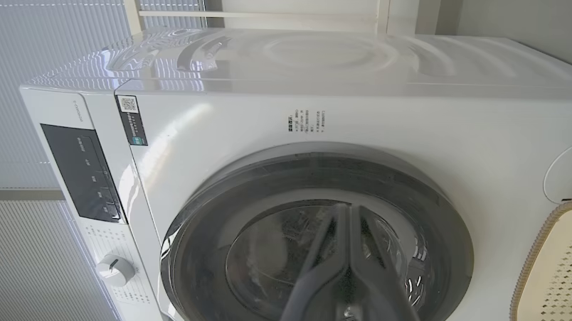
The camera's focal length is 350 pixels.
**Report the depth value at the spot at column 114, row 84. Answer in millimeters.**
446mm

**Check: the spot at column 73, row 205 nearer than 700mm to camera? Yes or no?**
yes

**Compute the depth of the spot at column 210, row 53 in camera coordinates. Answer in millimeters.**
555mm

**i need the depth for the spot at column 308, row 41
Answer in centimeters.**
62.2cm

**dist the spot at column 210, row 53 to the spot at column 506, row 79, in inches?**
16.9in

